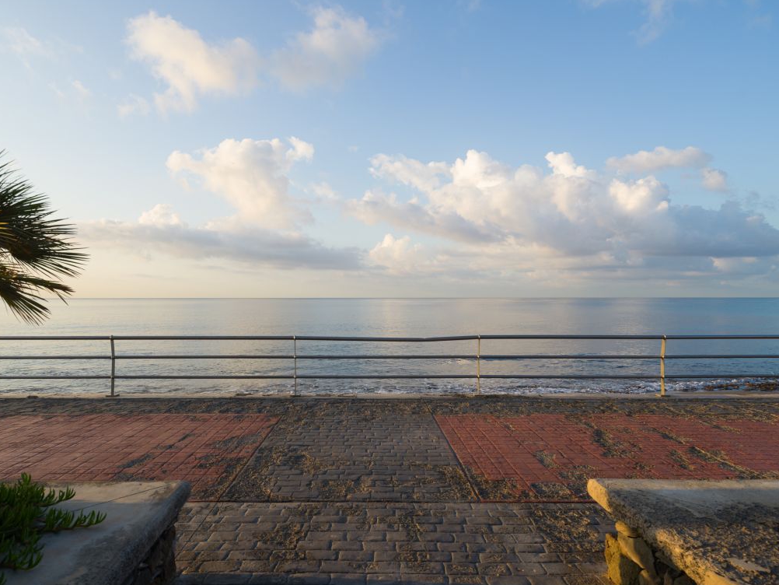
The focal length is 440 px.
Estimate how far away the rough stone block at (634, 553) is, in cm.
260.0
